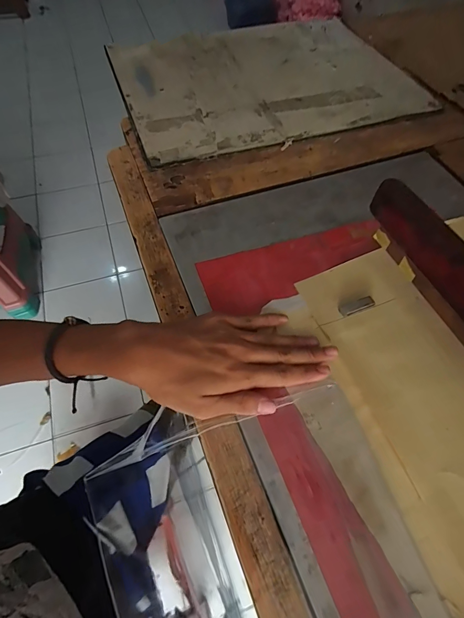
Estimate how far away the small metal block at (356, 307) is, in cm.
34.7
